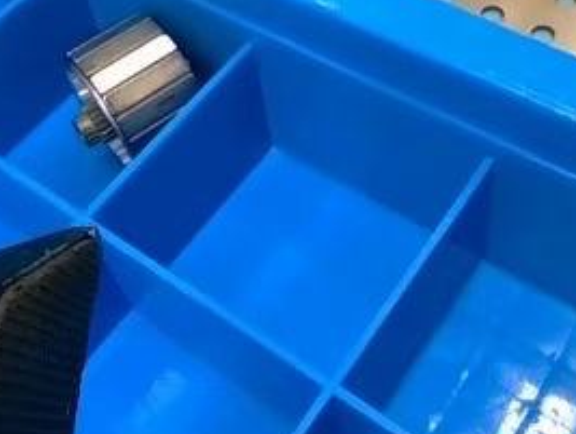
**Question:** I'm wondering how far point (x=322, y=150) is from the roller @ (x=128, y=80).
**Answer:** Estimated: 4.6 cm.

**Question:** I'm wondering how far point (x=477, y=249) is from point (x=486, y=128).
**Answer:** Estimated: 3.8 cm.

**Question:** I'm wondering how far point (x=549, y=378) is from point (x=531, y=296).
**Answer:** Estimated: 1.7 cm.

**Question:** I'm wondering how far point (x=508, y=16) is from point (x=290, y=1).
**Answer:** Estimated: 10.8 cm.

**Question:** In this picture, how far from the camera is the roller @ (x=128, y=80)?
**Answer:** It's roughly 18.4 cm from the lens.

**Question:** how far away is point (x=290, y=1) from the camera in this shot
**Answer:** It's 15.4 cm away.

